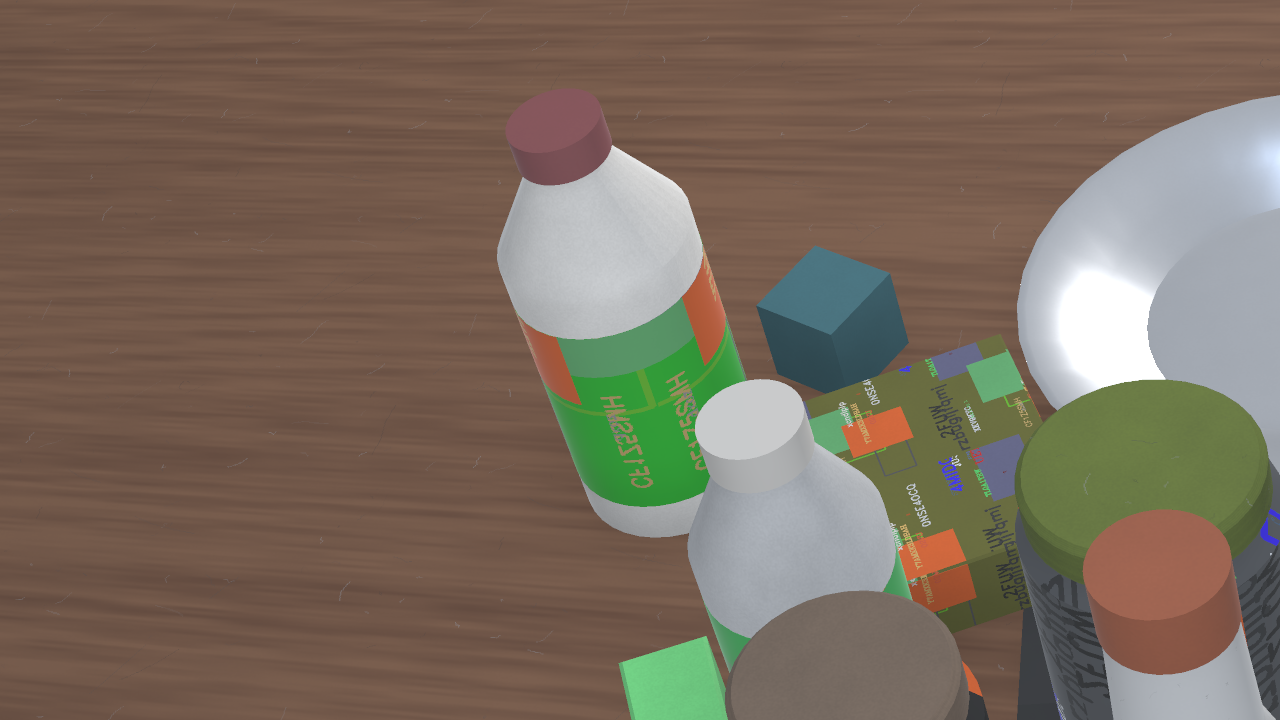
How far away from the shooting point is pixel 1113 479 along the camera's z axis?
30.52 inches

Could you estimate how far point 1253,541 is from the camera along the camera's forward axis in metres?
0.77

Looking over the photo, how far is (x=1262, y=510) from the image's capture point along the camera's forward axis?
30.13 inches

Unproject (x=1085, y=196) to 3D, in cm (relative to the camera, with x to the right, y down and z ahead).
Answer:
(15.2, -5.6, 101.0)

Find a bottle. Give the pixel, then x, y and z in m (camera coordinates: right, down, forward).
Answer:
(615,312), at (-0.007, -0.015, 0.908)

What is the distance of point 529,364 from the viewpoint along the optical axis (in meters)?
1.05

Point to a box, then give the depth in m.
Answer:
[943,472], 0.920 m

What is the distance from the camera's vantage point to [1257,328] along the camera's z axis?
0.96 meters

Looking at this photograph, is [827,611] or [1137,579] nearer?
[1137,579]

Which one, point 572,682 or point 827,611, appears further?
point 572,682

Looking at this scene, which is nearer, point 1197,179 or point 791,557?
point 791,557

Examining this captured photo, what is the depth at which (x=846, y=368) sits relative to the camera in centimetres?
98.9

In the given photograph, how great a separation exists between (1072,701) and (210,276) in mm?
451

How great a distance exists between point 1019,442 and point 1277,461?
0.258 ft

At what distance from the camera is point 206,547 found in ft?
3.38

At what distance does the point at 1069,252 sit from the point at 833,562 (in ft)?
0.77

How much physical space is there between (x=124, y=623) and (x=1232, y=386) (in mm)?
379

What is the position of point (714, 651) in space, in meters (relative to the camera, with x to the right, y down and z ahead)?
(0.023, 0.092, 0.934)

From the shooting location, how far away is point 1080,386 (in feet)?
3.12
